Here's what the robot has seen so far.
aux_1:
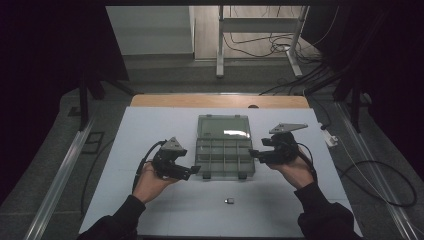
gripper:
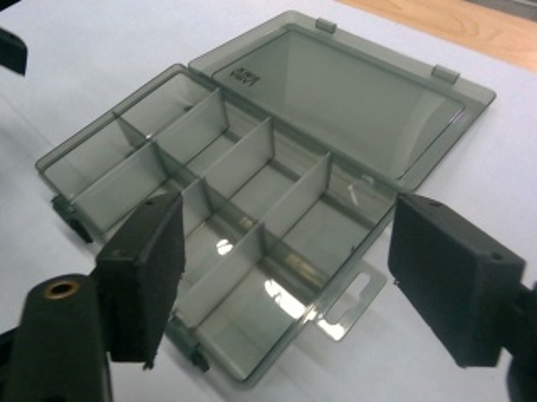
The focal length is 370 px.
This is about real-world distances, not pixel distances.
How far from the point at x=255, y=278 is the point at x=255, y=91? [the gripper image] Approximately 16.4 centimeters.
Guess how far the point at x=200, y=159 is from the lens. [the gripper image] Approximately 27.8 centimeters.
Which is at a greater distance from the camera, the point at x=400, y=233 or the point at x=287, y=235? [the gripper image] The point at x=287, y=235.
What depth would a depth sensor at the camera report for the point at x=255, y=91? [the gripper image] Approximately 30.7 centimeters.
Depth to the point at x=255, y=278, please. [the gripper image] Approximately 22.3 centimeters.
